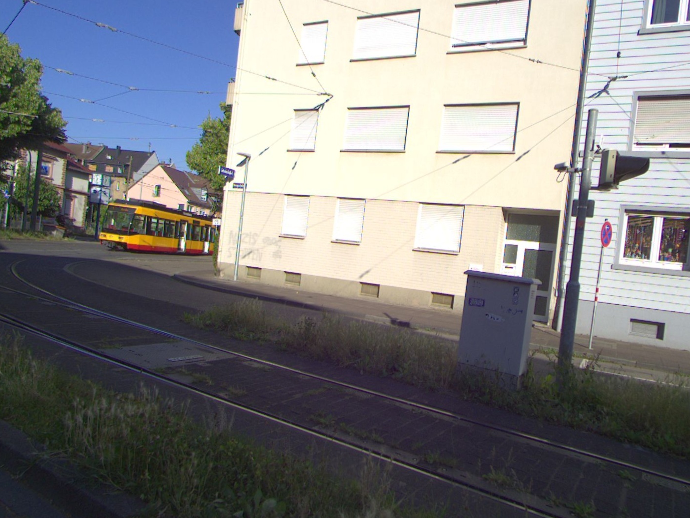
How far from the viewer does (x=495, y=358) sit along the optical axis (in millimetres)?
5817

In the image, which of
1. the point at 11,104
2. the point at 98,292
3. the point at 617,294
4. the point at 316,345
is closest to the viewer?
the point at 316,345

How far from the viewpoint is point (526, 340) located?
18.5ft

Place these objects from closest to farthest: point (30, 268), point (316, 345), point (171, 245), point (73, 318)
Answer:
point (316, 345), point (73, 318), point (30, 268), point (171, 245)

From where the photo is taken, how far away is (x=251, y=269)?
18704 millimetres

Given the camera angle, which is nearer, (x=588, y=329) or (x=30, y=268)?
(x=588, y=329)

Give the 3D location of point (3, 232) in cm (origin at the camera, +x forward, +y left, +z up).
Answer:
(3105, 2046, 153)

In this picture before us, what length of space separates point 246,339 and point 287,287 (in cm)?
992

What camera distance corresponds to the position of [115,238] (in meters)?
31.9

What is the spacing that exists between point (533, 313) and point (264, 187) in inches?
552

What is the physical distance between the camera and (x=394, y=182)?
1575cm

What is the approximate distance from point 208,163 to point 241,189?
21.3m

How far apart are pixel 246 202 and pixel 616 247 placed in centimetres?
1280

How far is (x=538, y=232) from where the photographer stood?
1404 centimetres

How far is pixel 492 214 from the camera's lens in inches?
556

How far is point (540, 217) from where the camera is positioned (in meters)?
14.1

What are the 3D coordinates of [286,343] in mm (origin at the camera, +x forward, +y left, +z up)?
(7232, 855, -1210)

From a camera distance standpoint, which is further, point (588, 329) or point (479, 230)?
point (479, 230)

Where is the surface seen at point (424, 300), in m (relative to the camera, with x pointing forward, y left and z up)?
(15.09, -2.51, -1.25)

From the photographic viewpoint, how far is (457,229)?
14753 millimetres

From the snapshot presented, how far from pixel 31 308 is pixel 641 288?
13.4 meters

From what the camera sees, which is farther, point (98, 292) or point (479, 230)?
point (479, 230)

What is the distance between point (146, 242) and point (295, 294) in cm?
2135
